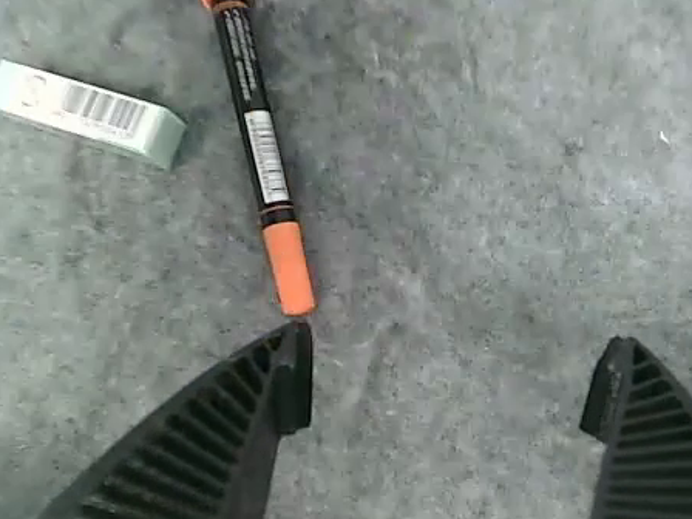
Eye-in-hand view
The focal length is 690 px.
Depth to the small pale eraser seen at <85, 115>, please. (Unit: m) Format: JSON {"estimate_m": 0.208}
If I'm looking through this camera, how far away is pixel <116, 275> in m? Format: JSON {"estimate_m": 0.216}
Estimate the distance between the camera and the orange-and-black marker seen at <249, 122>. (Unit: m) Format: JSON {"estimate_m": 0.206}
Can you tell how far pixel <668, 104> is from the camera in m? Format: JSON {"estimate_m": 0.191}
